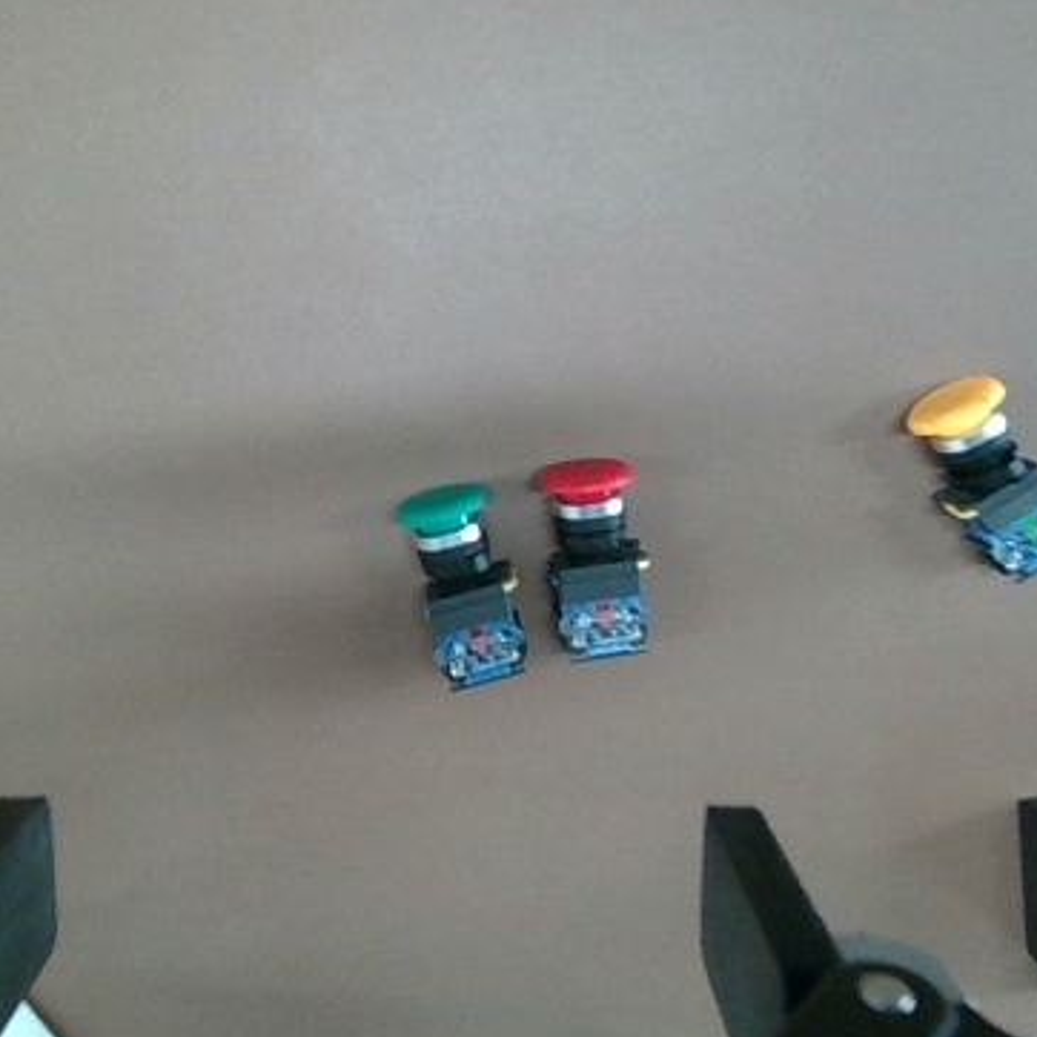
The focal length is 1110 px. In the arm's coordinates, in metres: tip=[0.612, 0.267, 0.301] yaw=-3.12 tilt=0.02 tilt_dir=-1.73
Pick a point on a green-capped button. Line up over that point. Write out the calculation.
Green-capped button: pixel (439, 511)
Going straight down, the gripper lands at: (426, 514)
Error right in the image ≈ 0.005 m
Error up in the image ≈ 0.001 m
Image right, in the arm's axes = (cos(yaw), sin(yaw)) = (cos(-3.12), sin(-3.12)) = (-1.000, -0.022)
Image up, in the arm's axes = (-sin(yaw), cos(yaw)) = (0.022, -1.000)
Move = error right * image right + error up * image up = 0.005 * (-1.000, -0.022) + 0.001 * (0.022, -1.000) = (-0.005, -0.001) m
Target = tip + move = (0.612, 0.267) + (-0.005, -0.001) = (0.607, 0.266) m
Distance to move = sqrt((-0.005)^2 + (-0.001)^2) = 0.005 m
Lined up before the move (within 0.02 m)? 0.005 < 0.02, so yes
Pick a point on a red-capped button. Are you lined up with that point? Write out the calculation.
Red-capped button: pixel (574, 482)
Going straight down, the gripper lands at: (426, 514)
Error right in the image ≈ 0.059 m
Error up in the image ≈ 0.011 m
Image right, in the arm's axes = (cos(yaw), sin(yaw)) = (cos(-3.12), sin(-3.12)) = (-1.000, -0.022)
Image up, in the arm's axes = (-sin(yaw), cos(yaw)) = (0.022, -1.000)
Move = error right * image right + error up * image up = 0.059 * (-1.000, -0.022) + 0.011 * (0.022, -1.000) = (-0.059, -0.012) m
Target = tip + move = (0.612, 0.267) + (-0.059, -0.012) = (0.553, 0.255) m
Distance to move = sqrt((-0.059)^2 + (-0.012)^2) = 0.060 m
Lined up (within 0.02 m)? 0.060 >= 0.02, so no
